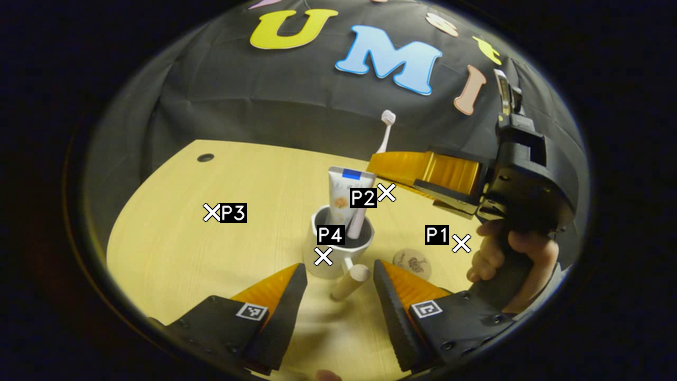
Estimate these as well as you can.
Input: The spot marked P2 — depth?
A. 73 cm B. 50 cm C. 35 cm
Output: B
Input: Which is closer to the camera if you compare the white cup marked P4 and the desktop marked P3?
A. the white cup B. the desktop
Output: A
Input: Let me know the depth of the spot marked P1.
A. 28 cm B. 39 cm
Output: B
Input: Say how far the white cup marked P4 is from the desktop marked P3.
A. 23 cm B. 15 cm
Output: A
